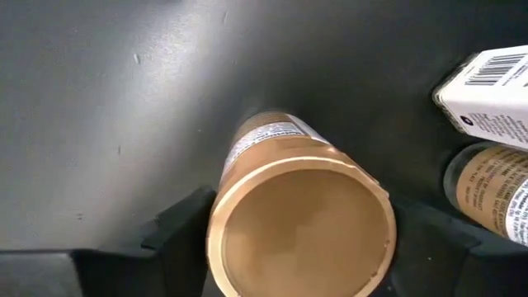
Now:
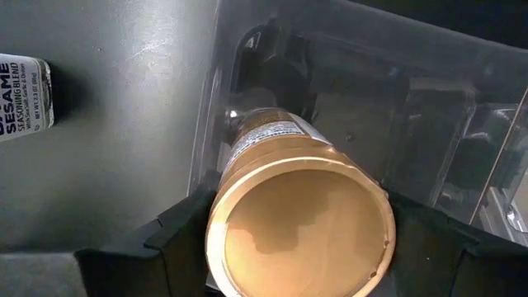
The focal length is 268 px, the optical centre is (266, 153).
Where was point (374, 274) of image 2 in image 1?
moved
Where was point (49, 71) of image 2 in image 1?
out of view
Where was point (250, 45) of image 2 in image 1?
out of view
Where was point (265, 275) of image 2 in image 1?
moved
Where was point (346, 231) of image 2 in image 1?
moved
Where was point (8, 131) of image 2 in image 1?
out of view
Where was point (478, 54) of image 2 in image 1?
out of view
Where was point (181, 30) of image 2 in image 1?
out of view
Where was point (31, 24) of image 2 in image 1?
out of view
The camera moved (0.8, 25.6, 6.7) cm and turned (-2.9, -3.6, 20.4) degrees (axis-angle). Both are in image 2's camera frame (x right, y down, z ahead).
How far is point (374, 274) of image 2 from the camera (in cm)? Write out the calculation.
Match in image 1: it moved, so can't triangulate
Estimated depth ≈ 8.6 cm
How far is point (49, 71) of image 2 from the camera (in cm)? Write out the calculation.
Match in image 1: out of view, so can't triangulate
Estimated depth ≈ 16.3 cm
